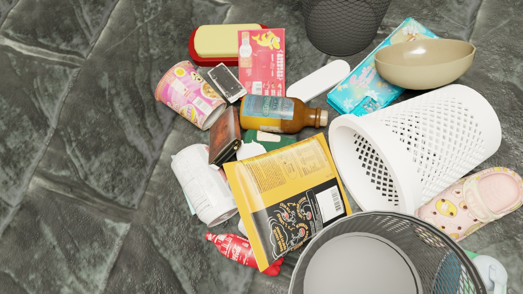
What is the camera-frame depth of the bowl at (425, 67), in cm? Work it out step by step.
Opposite edges: (374, 59), (473, 59)
True size across the view ~ 16.5 cm
Size in pixels = 473 - 374 = 99 px
Focal length ~ 370 px
Depth = focal length * true size / size in pixels = 370 * 16.5 / 99 = 61.7 cm
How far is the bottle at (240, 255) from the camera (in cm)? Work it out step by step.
Opposite edges: (205, 235), (280, 268)
True size across the view ~ 14.2 cm
Size in pixels = sqrt((280 - 205)**2 + (268 - 235)**2) = 82 px
Depth = focal length * true size / size in pixels = 370 * 14.2 / 82 = 64.1 cm
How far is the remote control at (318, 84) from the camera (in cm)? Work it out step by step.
Opposite edges: (287, 96), (346, 62)
True size across the view ~ 13.4 cm
Size in pixels = sqrt((346 - 287)**2 + (96 - 62)**2) = 68 px
Depth = focal length * true size / size in pixels = 370 * 13.4 / 68 = 72.9 cm
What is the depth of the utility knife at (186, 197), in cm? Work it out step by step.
Opposite edges: (172, 155), (194, 215)
True size across the view ~ 12.1 cm
Size in pixels = sqrt((194 - 172)**2 + (215 - 155)**2) = 64 px
Depth = focal length * true size / size in pixels = 370 * 12.1 / 64 = 70.0 cm
